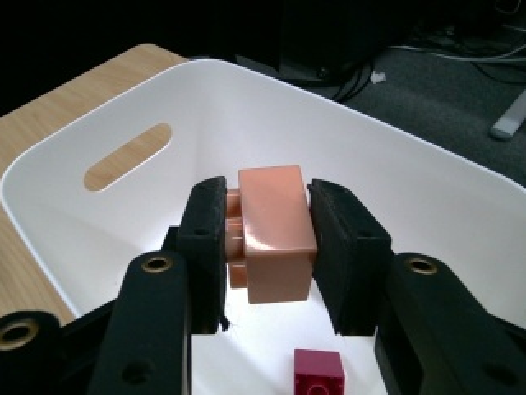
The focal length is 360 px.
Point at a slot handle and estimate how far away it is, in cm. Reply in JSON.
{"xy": [129, 153], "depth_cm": 44.2}
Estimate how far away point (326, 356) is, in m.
0.241
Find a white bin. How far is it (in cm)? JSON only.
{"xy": [467, 204], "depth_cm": 19.1}
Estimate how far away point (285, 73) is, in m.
1.668
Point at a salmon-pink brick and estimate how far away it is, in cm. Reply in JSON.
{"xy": [270, 236], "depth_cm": 9.6}
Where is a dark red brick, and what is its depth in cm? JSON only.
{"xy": [318, 372], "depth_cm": 22.4}
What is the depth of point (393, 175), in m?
0.218
